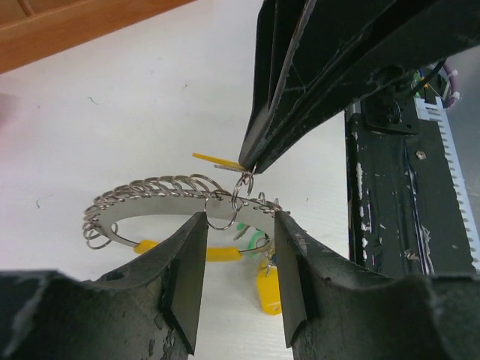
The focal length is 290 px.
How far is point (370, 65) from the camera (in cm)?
9.1
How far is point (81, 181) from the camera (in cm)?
29.3
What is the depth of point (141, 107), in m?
0.346
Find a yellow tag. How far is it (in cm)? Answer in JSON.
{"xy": [267, 281], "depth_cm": 24.7}
